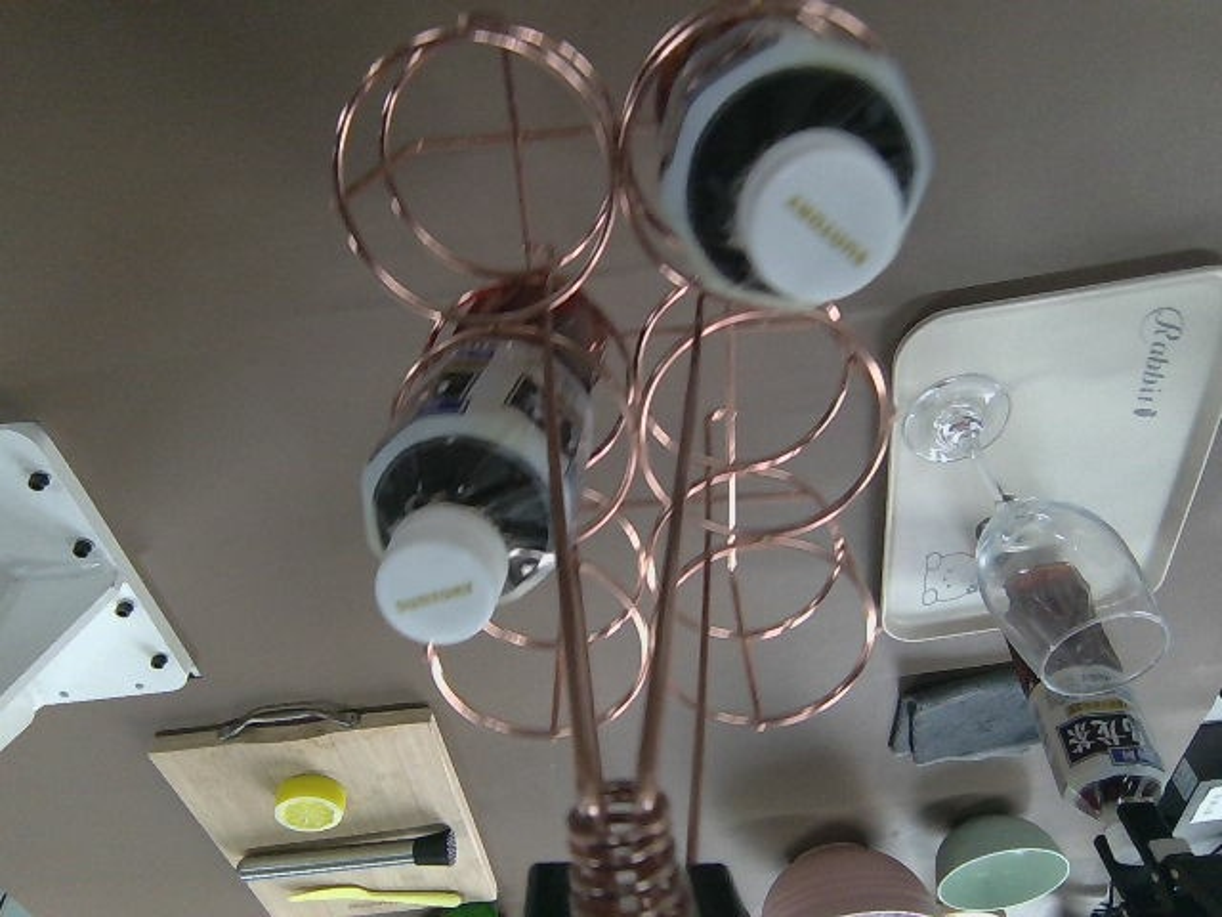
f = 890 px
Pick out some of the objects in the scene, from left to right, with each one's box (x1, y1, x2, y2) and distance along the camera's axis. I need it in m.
white metal bracket: [0, 424, 199, 749]; 0.564 m
wooden cutting board: [149, 705, 496, 917]; 0.737 m
metal muddler: [237, 825, 456, 883]; 0.789 m
yellow lemon half: [275, 774, 346, 833]; 0.730 m
white rectangular tray: [882, 267, 1222, 640]; 0.553 m
gray folded cloth: [890, 665, 1039, 764]; 0.738 m
clear wine glass: [903, 374, 1169, 695]; 0.497 m
green cup: [936, 816, 1069, 911]; 0.812 m

